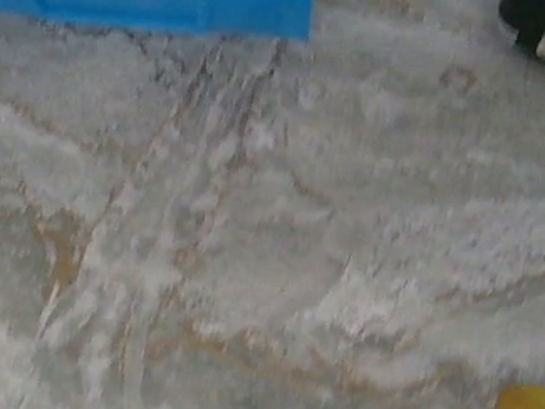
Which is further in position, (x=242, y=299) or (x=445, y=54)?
(x=445, y=54)

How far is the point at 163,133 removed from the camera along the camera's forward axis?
0.890 ft

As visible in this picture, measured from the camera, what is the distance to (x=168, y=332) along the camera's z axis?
0.809 ft

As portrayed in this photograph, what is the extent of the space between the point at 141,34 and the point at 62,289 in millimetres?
116

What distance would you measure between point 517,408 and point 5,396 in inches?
8.00

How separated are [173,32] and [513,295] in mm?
176

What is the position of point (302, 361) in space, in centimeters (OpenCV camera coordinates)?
(1.1, 5.7, 24.4)

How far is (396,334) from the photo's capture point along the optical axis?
0.812 ft

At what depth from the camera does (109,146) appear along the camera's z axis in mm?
269

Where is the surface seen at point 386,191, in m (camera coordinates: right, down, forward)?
(0.045, -0.005, 0.264)

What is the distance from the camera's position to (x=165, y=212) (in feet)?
0.856

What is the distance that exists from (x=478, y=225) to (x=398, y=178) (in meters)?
0.035

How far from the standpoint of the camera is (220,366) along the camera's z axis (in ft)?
0.798

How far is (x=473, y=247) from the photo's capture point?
258mm

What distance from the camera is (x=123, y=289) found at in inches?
9.90

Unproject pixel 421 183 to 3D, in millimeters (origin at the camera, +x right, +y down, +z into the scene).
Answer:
(59, -9, 265)

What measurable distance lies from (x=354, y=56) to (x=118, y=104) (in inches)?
4.08

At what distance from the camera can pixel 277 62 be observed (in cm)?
28.1

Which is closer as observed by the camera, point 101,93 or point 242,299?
point 242,299

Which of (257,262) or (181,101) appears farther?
(181,101)

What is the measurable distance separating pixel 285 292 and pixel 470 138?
9.8cm
